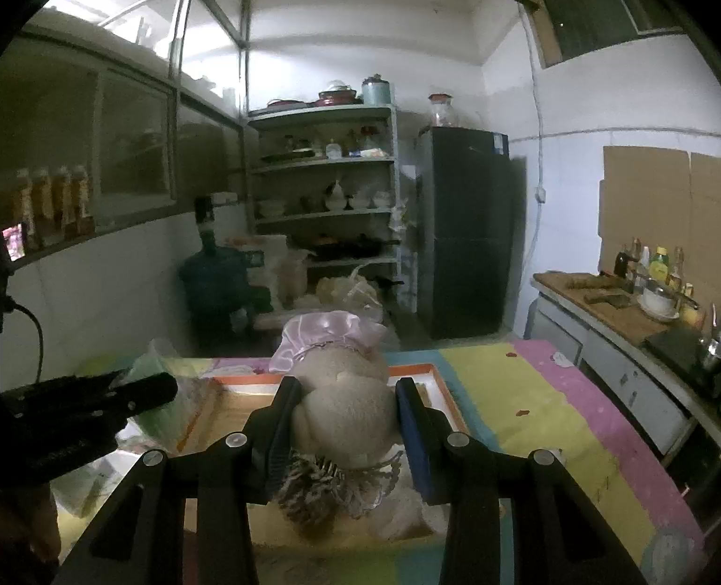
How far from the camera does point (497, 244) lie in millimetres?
1821

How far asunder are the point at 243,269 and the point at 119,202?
53.3cm

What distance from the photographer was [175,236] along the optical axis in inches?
35.46

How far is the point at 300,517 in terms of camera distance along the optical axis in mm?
165

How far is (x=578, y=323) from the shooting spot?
0.766m

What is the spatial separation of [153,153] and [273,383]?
3.585 ft

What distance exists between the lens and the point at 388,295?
2050 millimetres

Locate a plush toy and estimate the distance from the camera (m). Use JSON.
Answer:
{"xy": [345, 401], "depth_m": 0.107}

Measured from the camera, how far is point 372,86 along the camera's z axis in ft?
5.145

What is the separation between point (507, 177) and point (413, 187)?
731mm

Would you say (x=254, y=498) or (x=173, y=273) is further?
(x=173, y=273)

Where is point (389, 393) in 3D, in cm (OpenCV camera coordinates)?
(1.2, 4.2, 11.5)

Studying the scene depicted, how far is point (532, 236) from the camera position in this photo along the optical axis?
1.730 m

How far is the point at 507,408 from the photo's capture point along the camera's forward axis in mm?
304

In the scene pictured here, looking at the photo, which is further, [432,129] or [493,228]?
[493,228]

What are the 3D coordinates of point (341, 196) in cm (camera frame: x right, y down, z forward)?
(-12.4, -63.1, 182.9)

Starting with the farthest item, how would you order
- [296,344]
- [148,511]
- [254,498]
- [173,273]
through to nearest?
[173,273] → [296,344] → [254,498] → [148,511]

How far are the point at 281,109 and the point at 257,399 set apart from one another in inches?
74.71
